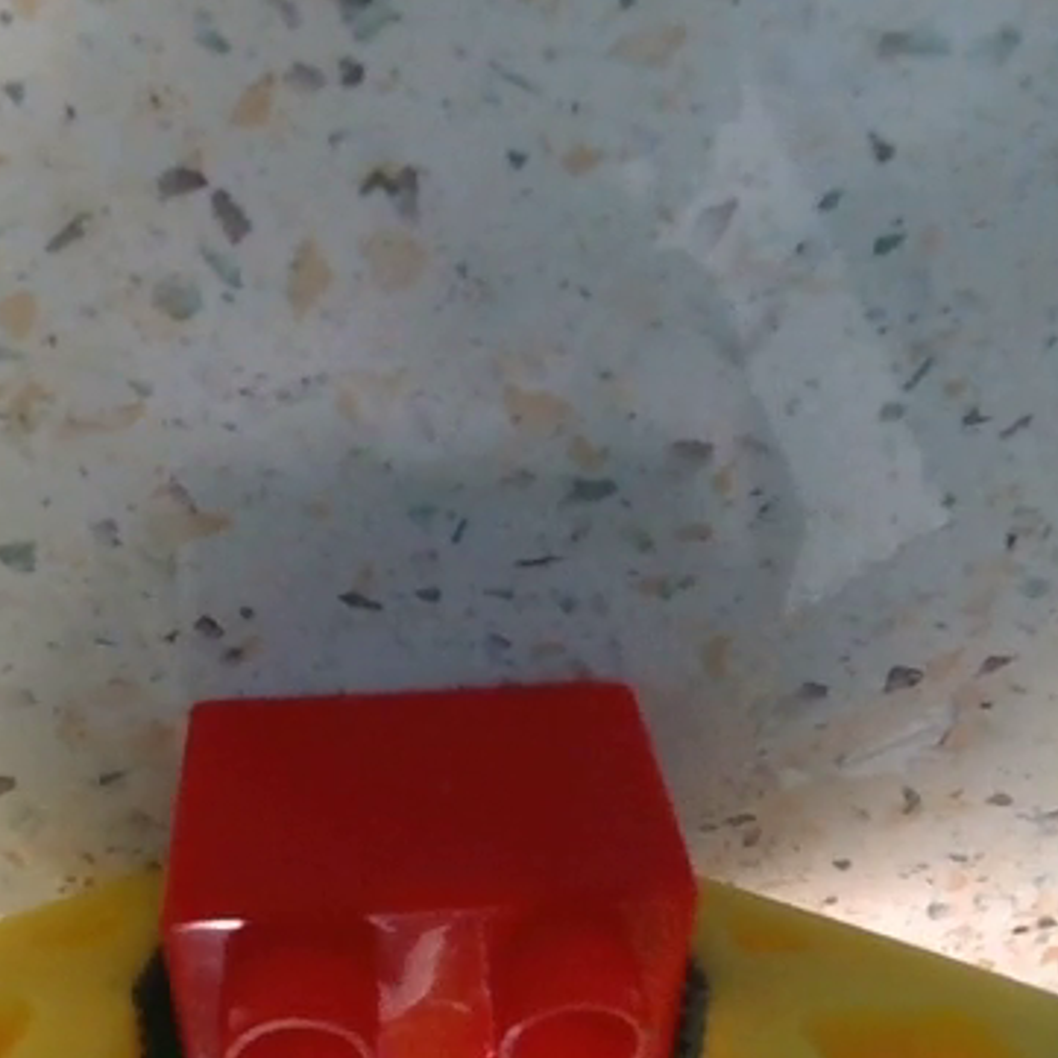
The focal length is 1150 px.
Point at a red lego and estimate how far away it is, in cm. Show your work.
Location: (435, 892)
Opposite edges: (165, 949), (687, 949)
Apparent size = 687 - 165 = 522 px
Real size ≈ 3.1 cm
Depth = focal length × real size / apparent size = 1150 × 3.1 / 522 = 6.8 cm
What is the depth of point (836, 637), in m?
0.08
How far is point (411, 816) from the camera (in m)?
0.07
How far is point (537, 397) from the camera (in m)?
0.07
